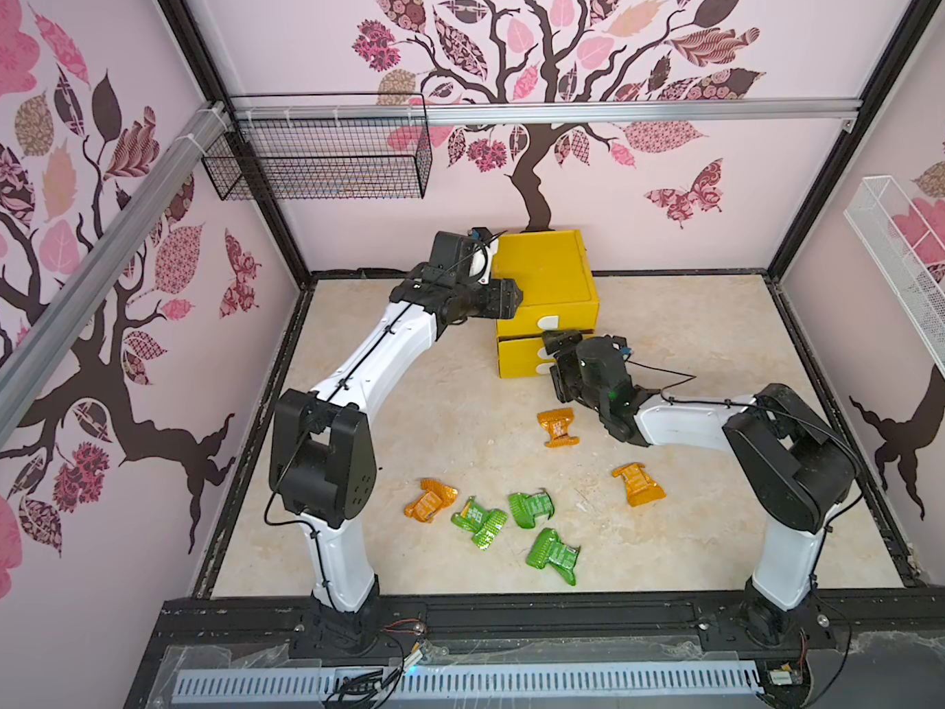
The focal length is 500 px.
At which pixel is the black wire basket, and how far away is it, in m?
(269, 147), 1.070 m
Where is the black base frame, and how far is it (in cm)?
(880, 651), 73.2 cm
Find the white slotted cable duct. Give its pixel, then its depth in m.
(732, 677), 0.716 m
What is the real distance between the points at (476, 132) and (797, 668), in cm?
106.1
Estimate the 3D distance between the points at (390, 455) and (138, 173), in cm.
60.7
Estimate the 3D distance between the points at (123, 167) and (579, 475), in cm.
86.5
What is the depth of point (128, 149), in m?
0.718
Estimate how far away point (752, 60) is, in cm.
89.0
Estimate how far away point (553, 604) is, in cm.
78.3
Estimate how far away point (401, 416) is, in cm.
99.9
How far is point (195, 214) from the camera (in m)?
0.850
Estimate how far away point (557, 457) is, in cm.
93.3
